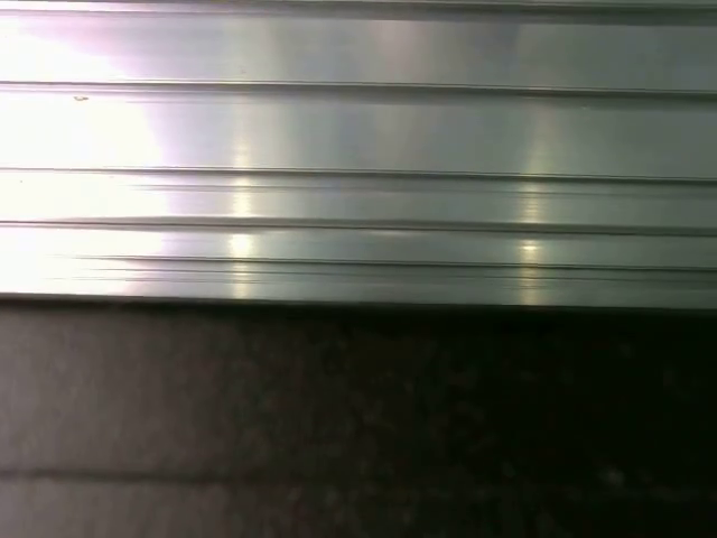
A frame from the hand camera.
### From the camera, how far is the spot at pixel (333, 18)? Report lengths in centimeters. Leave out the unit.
19.6

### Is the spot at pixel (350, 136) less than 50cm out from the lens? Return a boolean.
true

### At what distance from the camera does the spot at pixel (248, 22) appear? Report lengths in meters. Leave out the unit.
0.197

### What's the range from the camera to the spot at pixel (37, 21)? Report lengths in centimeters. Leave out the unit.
20.0

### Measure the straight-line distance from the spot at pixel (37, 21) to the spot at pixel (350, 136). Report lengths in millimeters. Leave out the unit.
152

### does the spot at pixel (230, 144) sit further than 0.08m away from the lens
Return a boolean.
true

